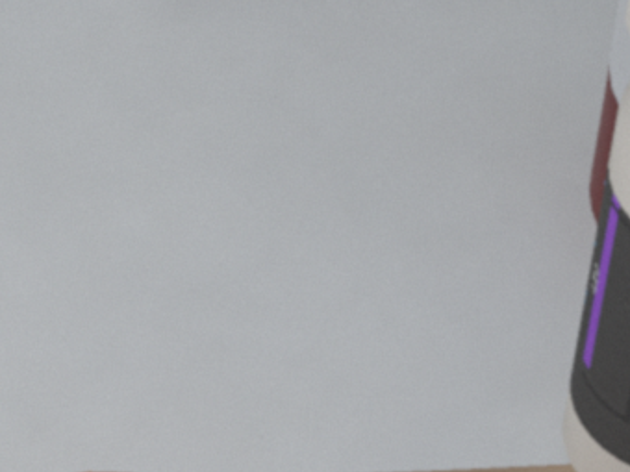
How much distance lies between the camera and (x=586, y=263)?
1.636ft

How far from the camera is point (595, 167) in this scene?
505 mm

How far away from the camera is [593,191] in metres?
0.51

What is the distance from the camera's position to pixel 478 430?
1.518ft

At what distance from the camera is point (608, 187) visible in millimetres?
403

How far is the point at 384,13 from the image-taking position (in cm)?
56.1
